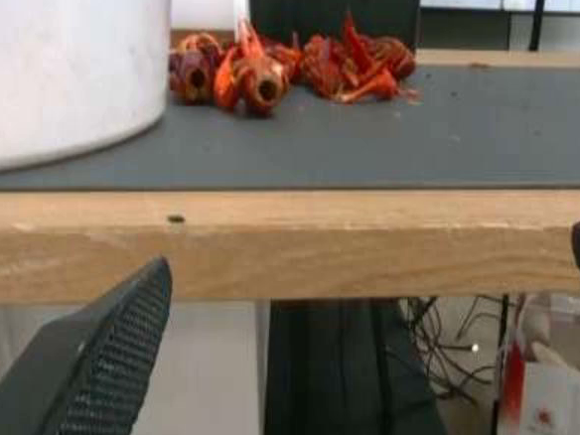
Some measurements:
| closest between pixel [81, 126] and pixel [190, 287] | pixel [190, 287] |
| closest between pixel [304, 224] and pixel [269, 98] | pixel [304, 224] |
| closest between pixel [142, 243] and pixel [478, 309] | pixel [142, 243] |
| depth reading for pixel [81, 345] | 85 millimeters |
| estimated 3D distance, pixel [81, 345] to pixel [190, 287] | 79 millimeters |
